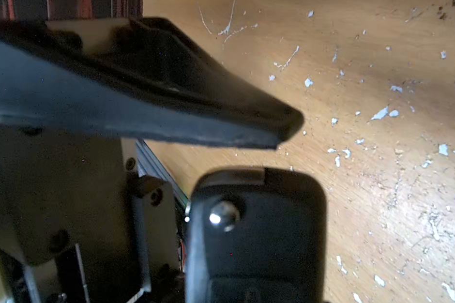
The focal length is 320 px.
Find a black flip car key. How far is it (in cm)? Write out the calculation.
Pixel: (255, 242)
Opposite edges: (185, 285), (322, 293)
Apparent span = sqrt((322 - 185)^2 + (293 - 285)^2) = 137 px
Actual span ≈ 3.2 cm
Depth = focal length * actual span / apparent span = 320 * 3.2 / 137 = 7.5 cm
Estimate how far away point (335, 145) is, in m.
0.26
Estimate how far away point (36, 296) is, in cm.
11.0
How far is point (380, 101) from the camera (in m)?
0.23
